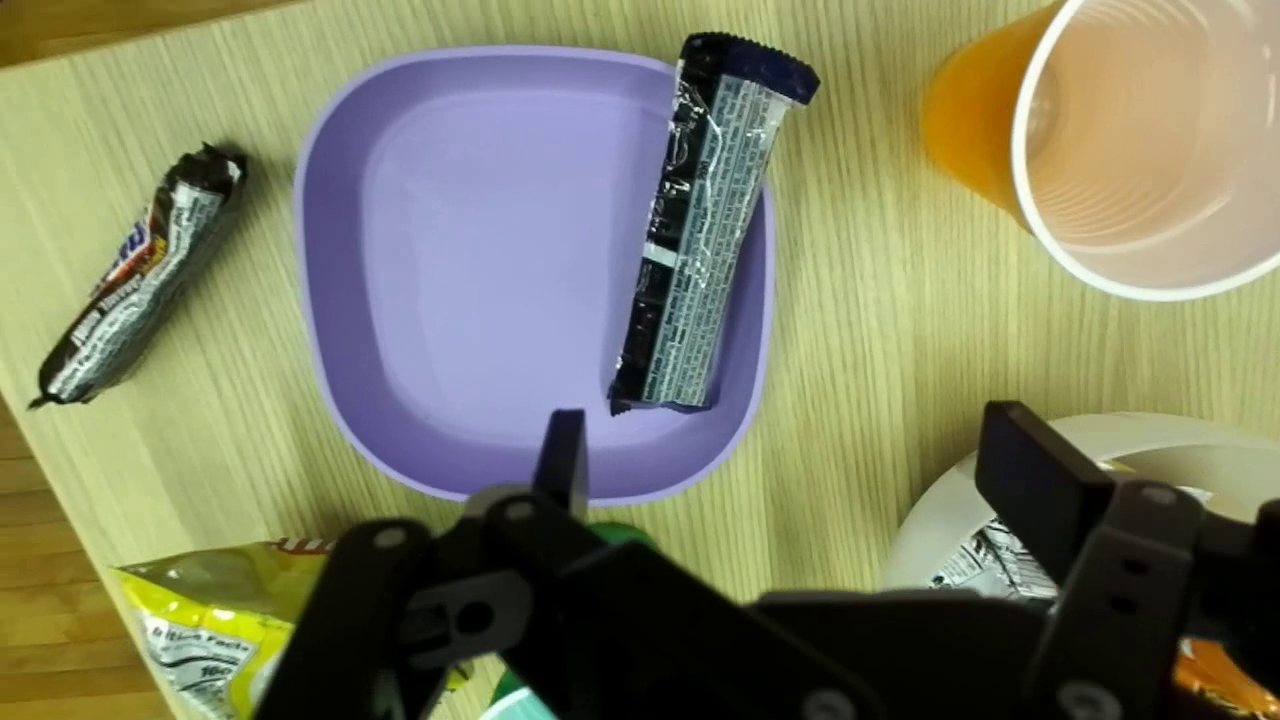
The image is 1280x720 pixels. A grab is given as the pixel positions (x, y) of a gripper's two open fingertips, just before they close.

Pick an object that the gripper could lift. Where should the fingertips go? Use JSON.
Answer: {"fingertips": [[97, 238], [209, 318]]}

